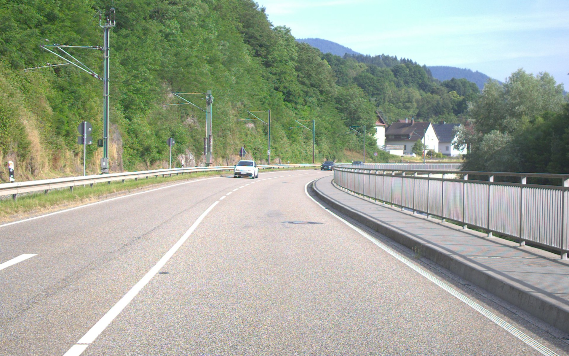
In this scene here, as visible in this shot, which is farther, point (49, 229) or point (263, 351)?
point (49, 229)

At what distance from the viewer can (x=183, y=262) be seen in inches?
599

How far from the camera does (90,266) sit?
14.3 m

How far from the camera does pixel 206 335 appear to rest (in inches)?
343

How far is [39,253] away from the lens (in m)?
16.0

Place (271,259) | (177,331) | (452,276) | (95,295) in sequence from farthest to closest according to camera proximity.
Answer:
(271,259) > (452,276) > (95,295) > (177,331)

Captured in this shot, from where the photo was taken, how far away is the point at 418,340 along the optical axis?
343 inches

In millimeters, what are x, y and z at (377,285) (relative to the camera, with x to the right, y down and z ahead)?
(1180, 1375, 12690)

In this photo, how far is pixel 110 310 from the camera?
1015 cm

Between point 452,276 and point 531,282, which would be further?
point 452,276

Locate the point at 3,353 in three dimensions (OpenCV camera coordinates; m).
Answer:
(-2.14, 1.36, 7.77)

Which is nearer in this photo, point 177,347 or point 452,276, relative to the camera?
point 177,347

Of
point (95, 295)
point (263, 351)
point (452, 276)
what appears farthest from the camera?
point (452, 276)

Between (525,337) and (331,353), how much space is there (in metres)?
1.94

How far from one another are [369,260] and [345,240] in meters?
4.30

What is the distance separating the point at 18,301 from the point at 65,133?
63912 millimetres

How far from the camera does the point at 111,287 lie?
471 inches

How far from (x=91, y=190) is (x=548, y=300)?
26.8 metres

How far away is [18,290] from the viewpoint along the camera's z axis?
11.6 meters

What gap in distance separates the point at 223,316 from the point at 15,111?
53098 millimetres

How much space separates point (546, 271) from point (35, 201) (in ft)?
57.7

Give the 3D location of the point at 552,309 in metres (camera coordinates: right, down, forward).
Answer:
(2.63, 1.31, 9.88)

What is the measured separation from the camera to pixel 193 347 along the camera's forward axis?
817 cm
